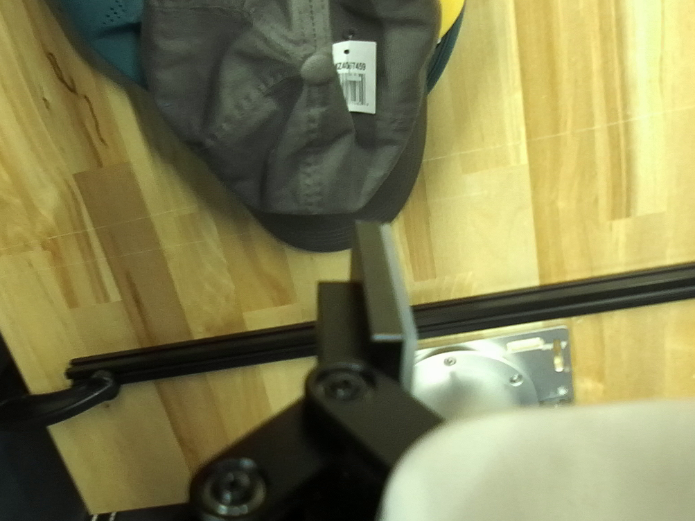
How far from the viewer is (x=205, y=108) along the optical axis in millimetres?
385

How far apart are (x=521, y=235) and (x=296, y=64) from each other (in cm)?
25.3

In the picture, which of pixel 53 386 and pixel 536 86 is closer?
pixel 536 86

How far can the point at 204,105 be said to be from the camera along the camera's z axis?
1.268ft

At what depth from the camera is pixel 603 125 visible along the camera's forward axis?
0.506 m

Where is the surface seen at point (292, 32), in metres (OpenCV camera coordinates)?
(-0.027, -0.109, 0.349)

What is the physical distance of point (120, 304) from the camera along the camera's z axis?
0.566 meters

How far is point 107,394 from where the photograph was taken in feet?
1.869

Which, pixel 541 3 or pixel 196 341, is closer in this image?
pixel 541 3

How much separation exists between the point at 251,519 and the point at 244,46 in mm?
303

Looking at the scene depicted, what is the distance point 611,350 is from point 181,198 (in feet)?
1.159

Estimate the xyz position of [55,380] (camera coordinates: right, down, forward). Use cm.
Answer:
(-24.6, 10.0, 59.9)

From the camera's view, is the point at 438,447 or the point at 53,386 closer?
the point at 438,447

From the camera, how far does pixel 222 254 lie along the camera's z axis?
0.547 m

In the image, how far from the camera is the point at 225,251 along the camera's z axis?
1.793ft

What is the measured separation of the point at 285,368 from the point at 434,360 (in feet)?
0.394

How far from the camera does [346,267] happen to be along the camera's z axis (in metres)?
0.555

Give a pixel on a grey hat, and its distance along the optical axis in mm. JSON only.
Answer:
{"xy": [276, 82], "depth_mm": 366}
